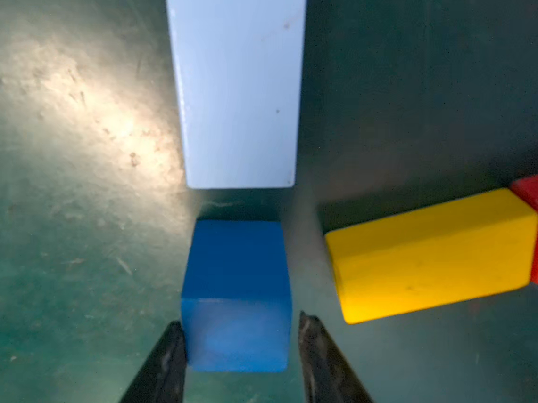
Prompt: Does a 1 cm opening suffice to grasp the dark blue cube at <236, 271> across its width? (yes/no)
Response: no

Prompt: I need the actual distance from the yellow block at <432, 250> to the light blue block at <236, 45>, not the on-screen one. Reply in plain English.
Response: About 7.9 cm, straight-line.

